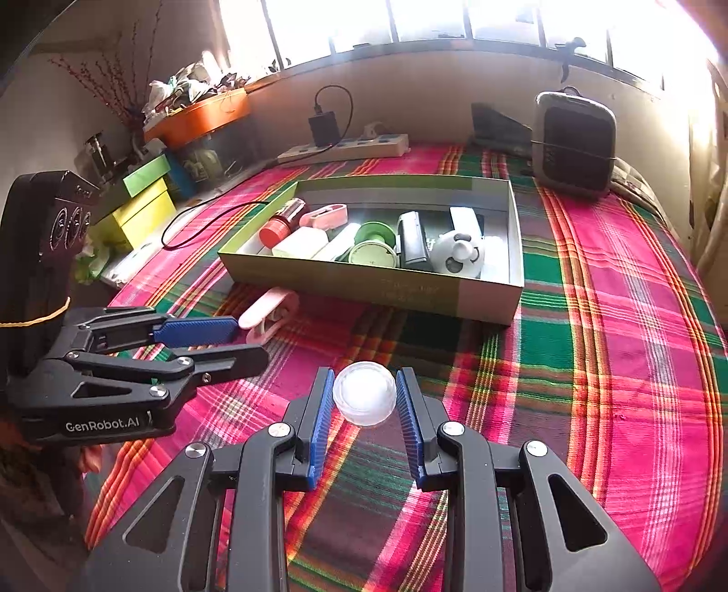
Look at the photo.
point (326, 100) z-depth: 47.6 cm
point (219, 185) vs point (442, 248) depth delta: 35.0 cm
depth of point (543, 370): 13.4 cm
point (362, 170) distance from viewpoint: 39.5 cm
